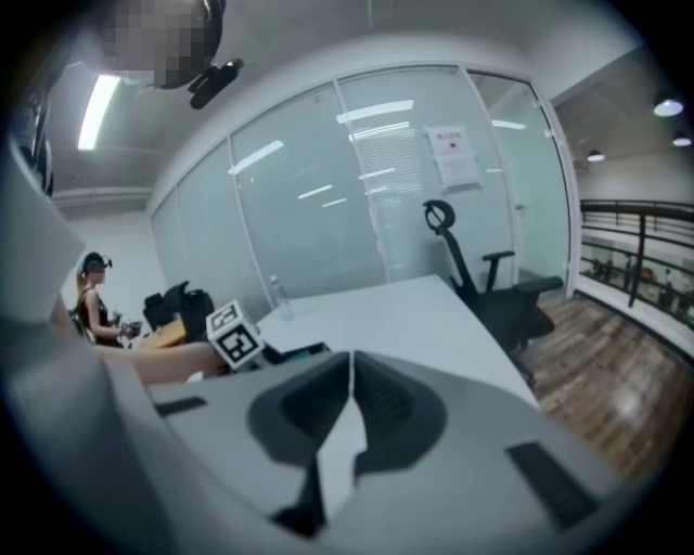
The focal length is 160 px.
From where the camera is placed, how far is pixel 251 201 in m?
1.205

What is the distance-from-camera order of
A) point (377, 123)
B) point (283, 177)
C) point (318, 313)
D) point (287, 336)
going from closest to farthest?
point (287, 336) < point (318, 313) < point (377, 123) < point (283, 177)

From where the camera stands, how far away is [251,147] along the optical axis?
3.544ft

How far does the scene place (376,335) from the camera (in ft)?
1.610

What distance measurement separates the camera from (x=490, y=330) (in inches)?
26.19

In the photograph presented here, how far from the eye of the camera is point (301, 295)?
135.7cm

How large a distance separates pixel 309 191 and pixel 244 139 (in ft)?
2.970

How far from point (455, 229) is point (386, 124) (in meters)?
0.907

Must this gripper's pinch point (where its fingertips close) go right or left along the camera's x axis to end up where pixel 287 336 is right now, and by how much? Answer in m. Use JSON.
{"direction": "left", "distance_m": 0.252}

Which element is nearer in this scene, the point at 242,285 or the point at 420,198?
the point at 420,198

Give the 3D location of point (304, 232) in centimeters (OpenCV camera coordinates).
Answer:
(-36.8, -31.8, 120.4)

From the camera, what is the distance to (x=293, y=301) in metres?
1.024

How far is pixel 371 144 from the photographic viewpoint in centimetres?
96.3

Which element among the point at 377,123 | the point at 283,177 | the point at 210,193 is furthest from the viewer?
the point at 210,193

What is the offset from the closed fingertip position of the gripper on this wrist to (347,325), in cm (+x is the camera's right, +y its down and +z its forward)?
(-1.0, 14.2, 48.5)

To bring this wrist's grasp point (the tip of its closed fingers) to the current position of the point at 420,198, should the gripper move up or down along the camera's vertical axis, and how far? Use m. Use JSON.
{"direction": "up", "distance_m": 0.570}

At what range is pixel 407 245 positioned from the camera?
1.115 metres

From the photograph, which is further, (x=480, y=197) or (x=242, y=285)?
(x=242, y=285)

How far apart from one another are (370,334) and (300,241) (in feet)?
3.176

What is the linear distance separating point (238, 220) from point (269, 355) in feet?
4.702

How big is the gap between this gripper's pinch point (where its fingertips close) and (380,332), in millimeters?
429

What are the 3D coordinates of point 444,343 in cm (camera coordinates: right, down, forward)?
(24.0, 18.1, 37.3)

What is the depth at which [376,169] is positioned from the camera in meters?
1.008

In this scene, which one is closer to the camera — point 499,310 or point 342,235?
point 499,310

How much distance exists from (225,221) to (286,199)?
735mm

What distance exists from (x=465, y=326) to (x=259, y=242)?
1500 mm

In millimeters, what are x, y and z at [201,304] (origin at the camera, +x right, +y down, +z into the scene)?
(-793, 160, 667)
